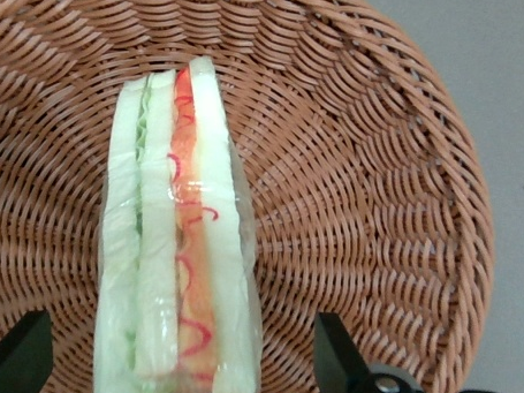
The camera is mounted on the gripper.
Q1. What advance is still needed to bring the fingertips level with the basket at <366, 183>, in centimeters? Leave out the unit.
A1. 8

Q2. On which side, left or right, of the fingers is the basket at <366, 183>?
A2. right

